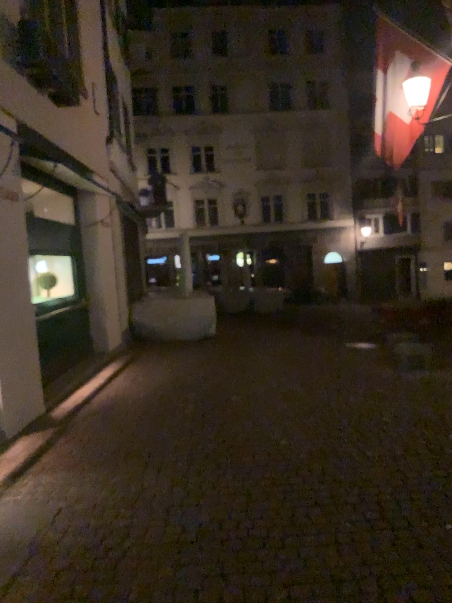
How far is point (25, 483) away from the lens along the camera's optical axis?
359 centimetres

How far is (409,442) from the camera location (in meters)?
4.14

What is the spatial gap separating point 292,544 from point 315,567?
231mm

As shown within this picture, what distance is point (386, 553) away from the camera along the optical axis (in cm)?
258

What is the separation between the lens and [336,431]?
4.48 m

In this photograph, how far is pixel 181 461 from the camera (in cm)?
394

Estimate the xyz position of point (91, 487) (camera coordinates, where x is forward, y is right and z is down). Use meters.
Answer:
(3.50, -0.92, 1.32)

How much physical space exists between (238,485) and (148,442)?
1.16 metres

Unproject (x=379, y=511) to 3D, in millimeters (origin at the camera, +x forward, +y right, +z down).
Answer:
(3014, 912, 1279)

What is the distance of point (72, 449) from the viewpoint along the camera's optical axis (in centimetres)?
420

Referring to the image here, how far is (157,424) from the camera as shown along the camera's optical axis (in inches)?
192

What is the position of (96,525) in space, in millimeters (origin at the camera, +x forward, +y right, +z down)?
(2992, -755, 1353)

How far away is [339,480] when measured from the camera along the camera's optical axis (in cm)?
346

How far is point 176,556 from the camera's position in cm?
267
